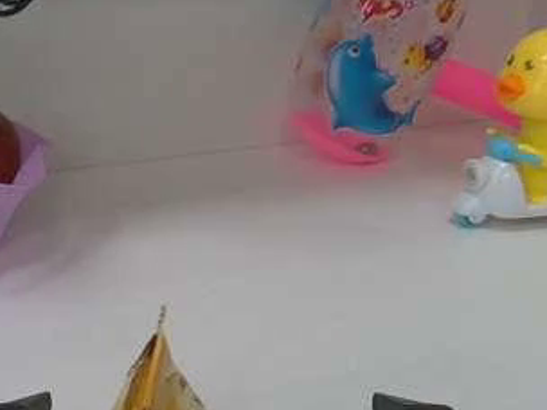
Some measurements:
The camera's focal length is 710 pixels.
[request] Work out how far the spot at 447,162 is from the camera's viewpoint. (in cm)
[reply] 57.3
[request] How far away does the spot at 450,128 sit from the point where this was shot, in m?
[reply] 0.655
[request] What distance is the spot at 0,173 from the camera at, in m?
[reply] 0.417
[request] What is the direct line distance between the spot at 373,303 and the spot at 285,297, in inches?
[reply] 1.8
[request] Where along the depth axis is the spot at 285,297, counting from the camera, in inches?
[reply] 14.8
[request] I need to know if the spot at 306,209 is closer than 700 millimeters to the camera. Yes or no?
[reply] yes
